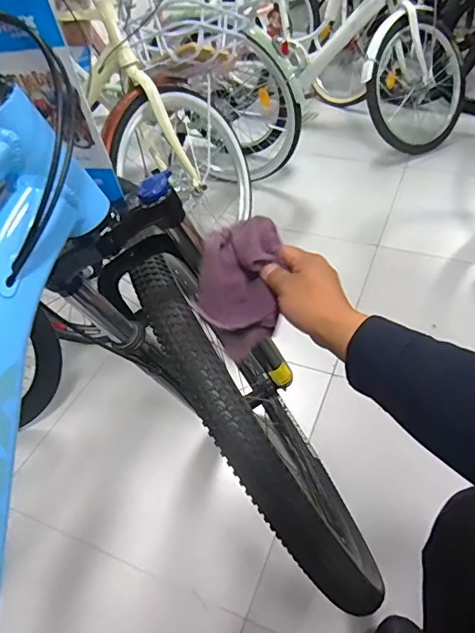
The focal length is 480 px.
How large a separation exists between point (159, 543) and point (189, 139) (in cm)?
119.7

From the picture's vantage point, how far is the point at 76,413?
1.215m

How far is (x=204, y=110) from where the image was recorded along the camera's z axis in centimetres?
141.4

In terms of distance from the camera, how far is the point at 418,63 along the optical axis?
6.247 ft

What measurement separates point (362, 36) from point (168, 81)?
1370mm

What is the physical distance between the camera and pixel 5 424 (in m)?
0.386

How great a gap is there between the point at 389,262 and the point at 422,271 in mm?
98

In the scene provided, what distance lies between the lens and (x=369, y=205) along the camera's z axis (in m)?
2.073

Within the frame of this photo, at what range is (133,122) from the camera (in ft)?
4.271

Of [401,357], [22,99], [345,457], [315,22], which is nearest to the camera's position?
[22,99]

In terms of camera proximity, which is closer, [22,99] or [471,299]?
[22,99]

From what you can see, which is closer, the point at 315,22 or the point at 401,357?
the point at 401,357

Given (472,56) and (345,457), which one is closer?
(345,457)

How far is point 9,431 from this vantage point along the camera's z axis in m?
0.390

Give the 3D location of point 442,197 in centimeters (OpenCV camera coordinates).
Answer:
(73.2, -42.6, 170.9)

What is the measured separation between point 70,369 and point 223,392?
0.857 metres

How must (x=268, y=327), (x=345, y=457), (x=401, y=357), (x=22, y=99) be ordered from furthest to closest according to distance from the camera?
(x=345, y=457), (x=268, y=327), (x=401, y=357), (x=22, y=99)

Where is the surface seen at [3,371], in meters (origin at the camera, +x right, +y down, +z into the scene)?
(-0.181, 0.042, 0.370)

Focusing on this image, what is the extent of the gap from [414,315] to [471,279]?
217 mm

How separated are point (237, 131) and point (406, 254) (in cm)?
83.0

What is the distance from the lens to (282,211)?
6.056 feet

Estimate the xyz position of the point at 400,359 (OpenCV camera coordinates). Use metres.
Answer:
(0.150, 0.039, 0.441)

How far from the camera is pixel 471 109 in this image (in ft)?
7.029
